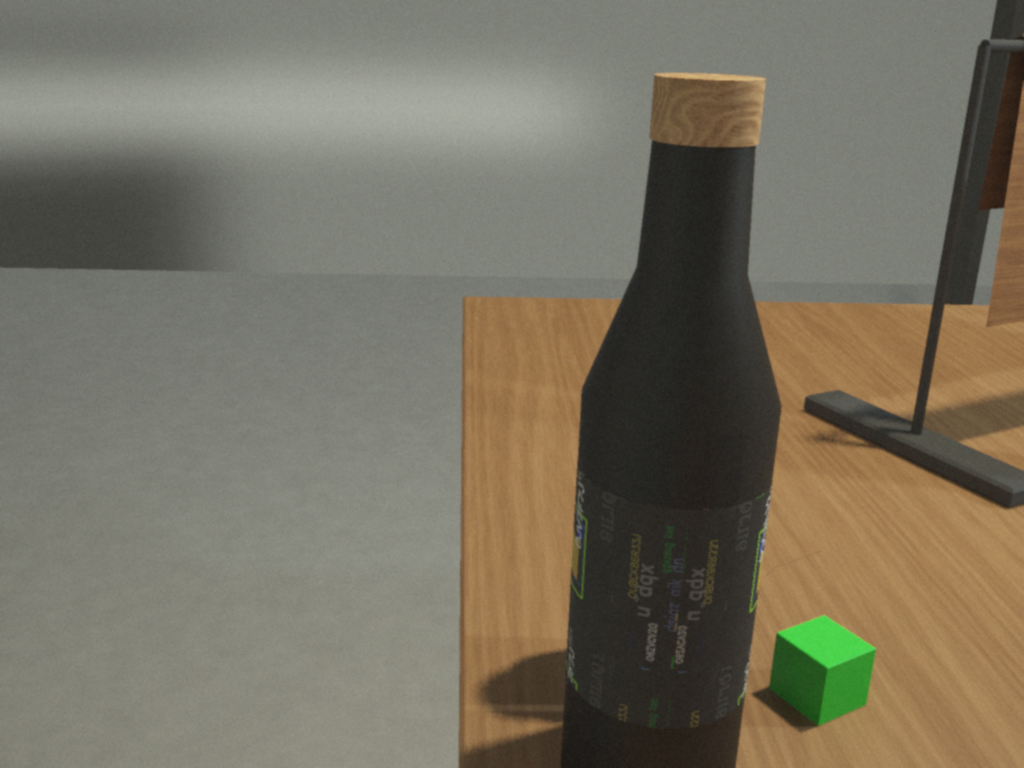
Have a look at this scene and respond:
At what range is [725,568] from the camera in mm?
299

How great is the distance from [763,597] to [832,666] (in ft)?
0.301

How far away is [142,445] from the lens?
9.386 ft

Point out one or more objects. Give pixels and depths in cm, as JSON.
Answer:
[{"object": "bottle", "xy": [675, 457], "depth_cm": 28.4}]

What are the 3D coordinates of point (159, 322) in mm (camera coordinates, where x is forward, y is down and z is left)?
(3966, -239, 1367)

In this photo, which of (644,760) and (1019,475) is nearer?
(644,760)

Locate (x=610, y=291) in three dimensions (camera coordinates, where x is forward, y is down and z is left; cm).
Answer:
(461.7, -41.8, -44.5)

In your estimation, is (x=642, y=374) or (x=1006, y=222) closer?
(x=642, y=374)

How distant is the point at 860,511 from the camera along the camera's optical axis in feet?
1.800

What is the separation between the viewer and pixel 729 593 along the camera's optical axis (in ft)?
0.995

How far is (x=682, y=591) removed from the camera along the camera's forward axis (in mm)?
298

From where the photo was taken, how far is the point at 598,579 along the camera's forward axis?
1.015 feet

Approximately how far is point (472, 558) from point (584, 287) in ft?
13.876

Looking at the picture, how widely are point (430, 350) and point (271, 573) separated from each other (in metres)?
1.611

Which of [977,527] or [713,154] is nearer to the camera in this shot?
[713,154]

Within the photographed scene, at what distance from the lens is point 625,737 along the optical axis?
0.319 metres

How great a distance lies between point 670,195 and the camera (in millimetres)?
278

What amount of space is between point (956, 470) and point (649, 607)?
1.159 feet
